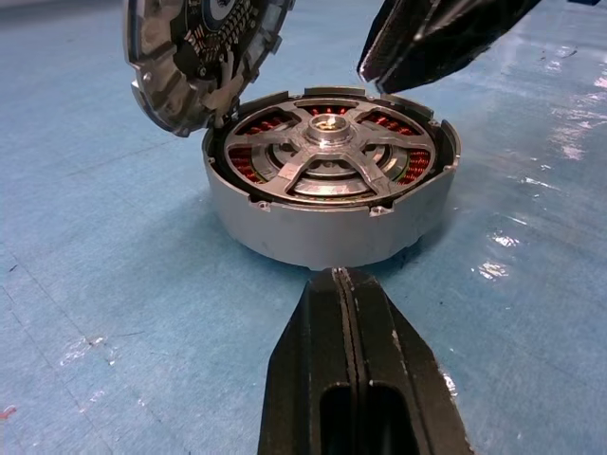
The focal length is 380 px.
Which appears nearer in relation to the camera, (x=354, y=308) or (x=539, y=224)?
(x=354, y=308)

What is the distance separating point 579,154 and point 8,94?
368 mm

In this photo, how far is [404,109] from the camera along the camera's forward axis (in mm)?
159

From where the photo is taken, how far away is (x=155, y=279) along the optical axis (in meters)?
0.130

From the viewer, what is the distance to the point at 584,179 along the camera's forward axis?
0.179 metres

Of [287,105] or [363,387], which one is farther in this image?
[287,105]

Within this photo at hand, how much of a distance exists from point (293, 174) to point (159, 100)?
0.148 feet

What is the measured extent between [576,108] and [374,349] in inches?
10.23

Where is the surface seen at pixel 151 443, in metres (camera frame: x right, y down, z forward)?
(-0.038, 0.053, 0.091)

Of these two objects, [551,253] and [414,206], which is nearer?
[414,206]

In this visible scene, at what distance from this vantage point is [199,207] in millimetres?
161

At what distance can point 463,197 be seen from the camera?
0.166 meters

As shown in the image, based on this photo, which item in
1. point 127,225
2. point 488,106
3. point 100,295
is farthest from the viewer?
point 488,106

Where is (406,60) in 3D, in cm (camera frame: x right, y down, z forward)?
(2.8, -4.7, 10.1)

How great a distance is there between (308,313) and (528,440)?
0.221 ft

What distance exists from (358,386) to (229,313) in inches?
2.66

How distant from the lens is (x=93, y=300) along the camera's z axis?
122mm

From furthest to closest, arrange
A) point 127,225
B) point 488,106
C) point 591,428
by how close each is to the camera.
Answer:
point 488,106 → point 127,225 → point 591,428

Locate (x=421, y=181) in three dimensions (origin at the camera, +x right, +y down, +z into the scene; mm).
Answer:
(38, -16, 119)

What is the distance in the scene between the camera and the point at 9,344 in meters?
0.110

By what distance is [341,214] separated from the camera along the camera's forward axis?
106 millimetres

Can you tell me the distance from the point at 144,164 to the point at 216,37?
8.8 centimetres

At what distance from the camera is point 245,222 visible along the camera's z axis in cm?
11.6
